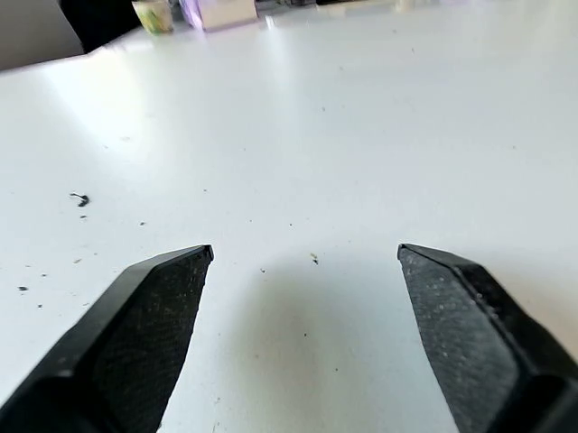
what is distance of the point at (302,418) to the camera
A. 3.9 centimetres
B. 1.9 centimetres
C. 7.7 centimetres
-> C
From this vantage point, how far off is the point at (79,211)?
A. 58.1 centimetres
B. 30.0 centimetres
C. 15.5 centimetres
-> C
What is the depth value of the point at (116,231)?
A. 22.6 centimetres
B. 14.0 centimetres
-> B
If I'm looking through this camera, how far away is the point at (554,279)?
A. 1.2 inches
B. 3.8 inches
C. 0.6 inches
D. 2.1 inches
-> B
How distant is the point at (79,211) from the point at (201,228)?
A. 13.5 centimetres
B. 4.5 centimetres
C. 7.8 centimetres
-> C
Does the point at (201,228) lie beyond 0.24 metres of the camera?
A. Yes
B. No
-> B
